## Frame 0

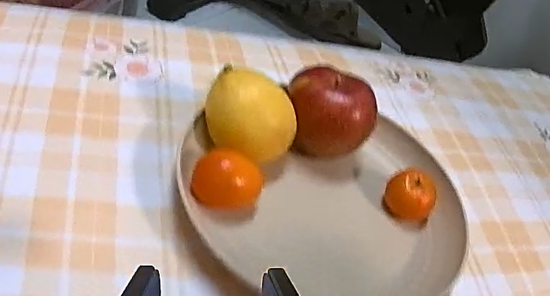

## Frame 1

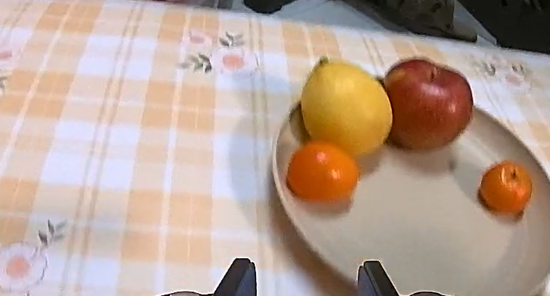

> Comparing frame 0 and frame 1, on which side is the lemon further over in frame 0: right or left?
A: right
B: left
B
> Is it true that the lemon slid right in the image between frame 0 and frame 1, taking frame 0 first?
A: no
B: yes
B
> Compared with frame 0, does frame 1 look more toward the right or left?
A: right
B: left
B
